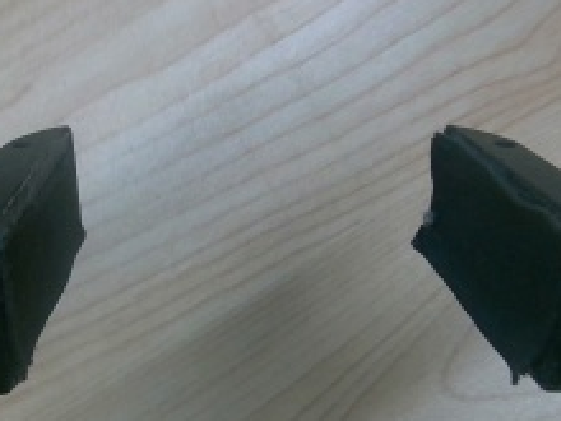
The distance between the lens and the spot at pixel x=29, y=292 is 0.078m.
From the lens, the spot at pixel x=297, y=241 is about 0.146m away.
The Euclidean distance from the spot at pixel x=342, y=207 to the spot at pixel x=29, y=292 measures 0.087m.
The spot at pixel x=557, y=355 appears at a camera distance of 0.083m.
